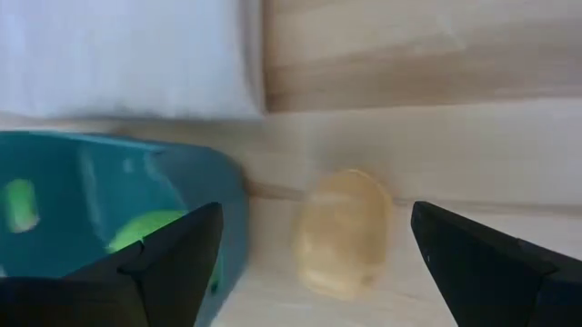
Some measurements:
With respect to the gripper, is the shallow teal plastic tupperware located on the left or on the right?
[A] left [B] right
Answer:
[A] left
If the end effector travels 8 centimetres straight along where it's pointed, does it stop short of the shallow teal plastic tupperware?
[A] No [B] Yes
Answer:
[B] Yes
